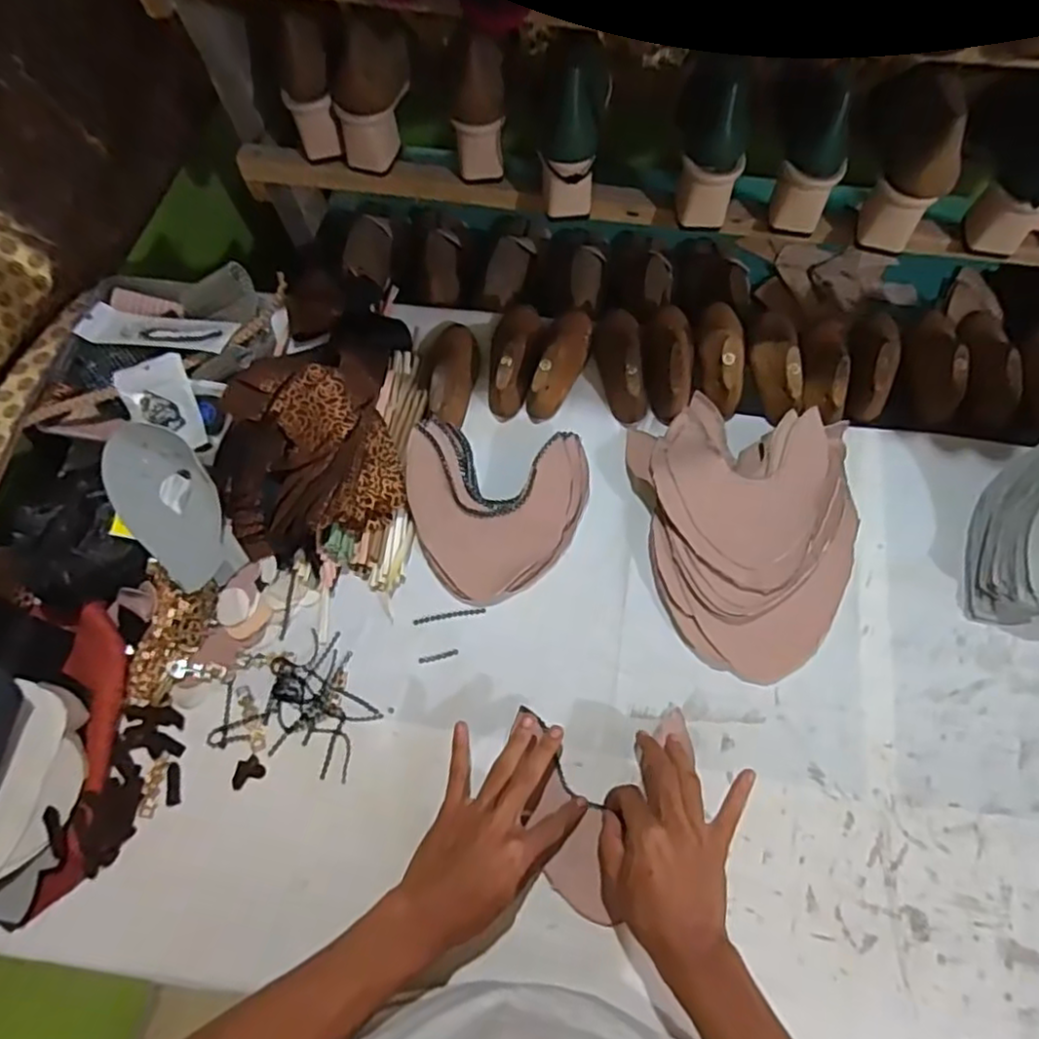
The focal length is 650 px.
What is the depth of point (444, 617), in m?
0.637
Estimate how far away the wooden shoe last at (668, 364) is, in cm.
70.2
